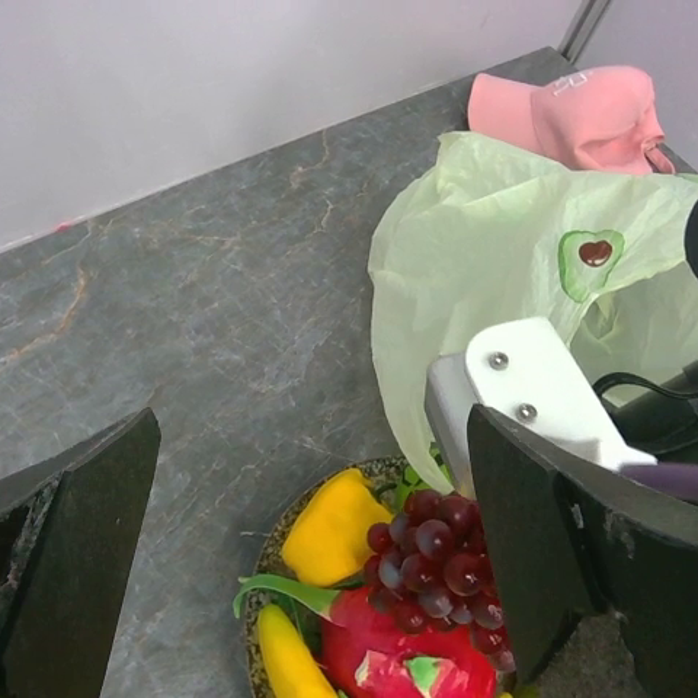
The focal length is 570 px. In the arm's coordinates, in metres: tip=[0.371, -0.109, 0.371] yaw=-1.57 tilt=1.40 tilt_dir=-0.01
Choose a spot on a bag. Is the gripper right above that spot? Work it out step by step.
Bag: at (505, 236)
Spot straight below the gripper: (283, 581)
Error right in the picture ≈ 0.165 m
Error up in the picture ≈ 0.242 m
Picture right, in the arm's axes = (cos(yaw), sin(yaw)) = (cos(-1.57), sin(-1.57)) = (0.001, -1.000)
Picture up, in the arm's axes = (-sin(yaw), cos(yaw)) = (1.000, 0.001)
Move = error right × picture right + error up × picture up = 0.165 × (0.001, -1.000) + 0.242 × (1.000, 0.001) = (0.242, -0.165) m
New position = tip + move = (0.371, -0.109) + (0.242, -0.165) = (0.613, -0.274) m
Length of the move = √(0.242² + (-0.165)²) = 0.293 m
Lined up (within 0.02 m)? 0.293 ≥ 0.02, so no
